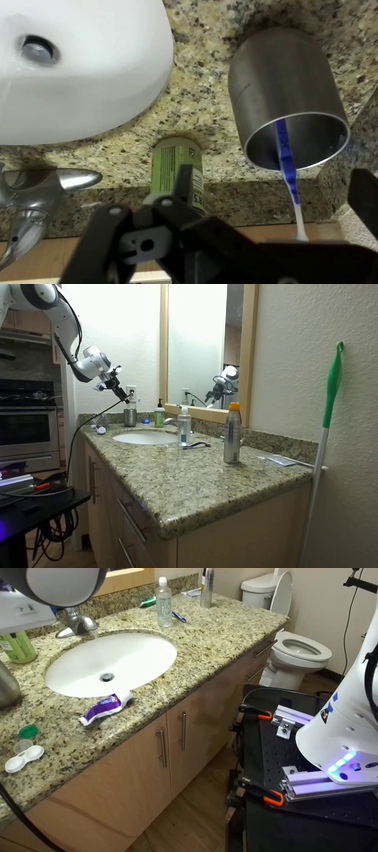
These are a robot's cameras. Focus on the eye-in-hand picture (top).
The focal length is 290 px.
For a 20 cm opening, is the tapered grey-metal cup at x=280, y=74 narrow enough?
yep

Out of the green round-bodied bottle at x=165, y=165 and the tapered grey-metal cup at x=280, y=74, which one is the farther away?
green round-bodied bottle

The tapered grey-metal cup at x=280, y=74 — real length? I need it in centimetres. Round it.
13

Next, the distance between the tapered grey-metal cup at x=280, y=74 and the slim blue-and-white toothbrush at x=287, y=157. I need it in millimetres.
70

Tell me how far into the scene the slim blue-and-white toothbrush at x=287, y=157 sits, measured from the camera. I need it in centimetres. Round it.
25

